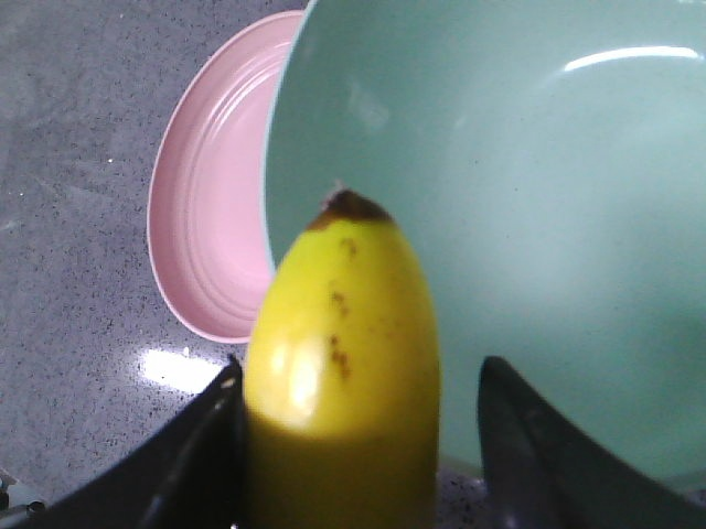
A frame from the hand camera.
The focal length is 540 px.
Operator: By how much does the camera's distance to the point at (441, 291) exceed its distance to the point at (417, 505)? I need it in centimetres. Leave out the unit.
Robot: 13.0
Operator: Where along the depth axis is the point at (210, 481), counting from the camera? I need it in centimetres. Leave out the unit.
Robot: 8.8
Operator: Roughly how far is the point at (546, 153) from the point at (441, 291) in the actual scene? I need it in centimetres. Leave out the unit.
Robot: 7.6
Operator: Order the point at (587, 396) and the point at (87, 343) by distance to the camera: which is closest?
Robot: point at (587, 396)
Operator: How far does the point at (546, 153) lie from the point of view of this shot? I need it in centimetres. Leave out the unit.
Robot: 23.4
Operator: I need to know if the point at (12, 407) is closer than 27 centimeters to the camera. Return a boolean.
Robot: False
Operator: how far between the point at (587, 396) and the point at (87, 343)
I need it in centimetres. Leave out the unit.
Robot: 40.7
